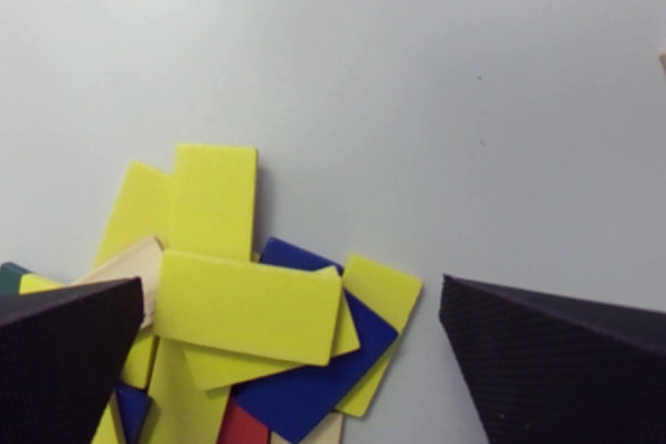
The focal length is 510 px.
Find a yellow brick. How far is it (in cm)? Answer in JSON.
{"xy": [252, 309], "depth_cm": 11.5}
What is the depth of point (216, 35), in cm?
14.2
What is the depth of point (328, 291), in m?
0.115
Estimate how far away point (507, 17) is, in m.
0.140
